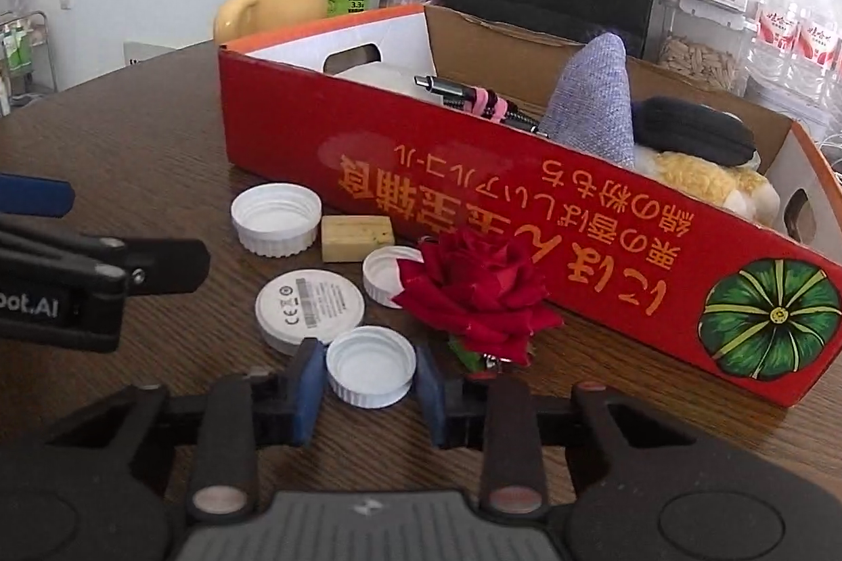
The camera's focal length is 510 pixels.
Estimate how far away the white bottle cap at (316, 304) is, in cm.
19.2
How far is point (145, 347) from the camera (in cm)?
17.3
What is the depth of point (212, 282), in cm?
20.6
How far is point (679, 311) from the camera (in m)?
0.165
